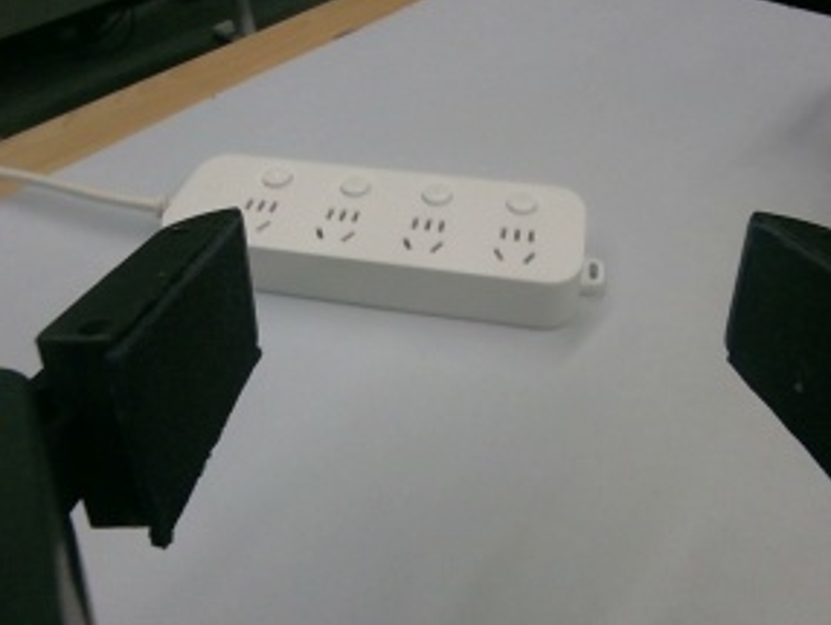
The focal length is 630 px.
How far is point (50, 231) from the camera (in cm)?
34.8
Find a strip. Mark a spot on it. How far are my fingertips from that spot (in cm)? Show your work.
Where the fingertips would meet: at (475, 249), depth ~ 10.8 cm
Strip: at (390, 236), depth ~ 29.7 cm
Ahead = object depth - fingertip depth = 29.7 - 10.8 = 18.9 cm
Right of the fingertips ~ -3.1 cm
Down from the fingertips ~ -1.4 cm
Straight-line distance = sqrt(ahead**2 + right**2 + down**2) = sqrt(18.9**2 + (-3.1)**2 + (-1.4)**2) = 19.2 cm
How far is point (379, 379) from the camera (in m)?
0.279
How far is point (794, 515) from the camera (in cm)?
23.2
